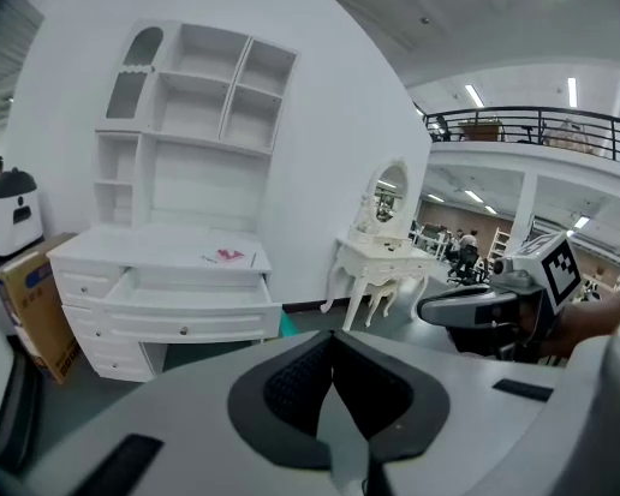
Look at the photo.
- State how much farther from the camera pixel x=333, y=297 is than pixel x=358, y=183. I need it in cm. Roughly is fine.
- about 24 centimetres
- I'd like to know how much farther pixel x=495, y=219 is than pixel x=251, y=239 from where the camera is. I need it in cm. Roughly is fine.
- about 305 centimetres
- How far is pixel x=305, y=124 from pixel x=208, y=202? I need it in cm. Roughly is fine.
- about 85 centimetres
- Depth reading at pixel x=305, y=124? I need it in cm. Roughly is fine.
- about 114 centimetres
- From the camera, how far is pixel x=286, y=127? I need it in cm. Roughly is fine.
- about 110 centimetres
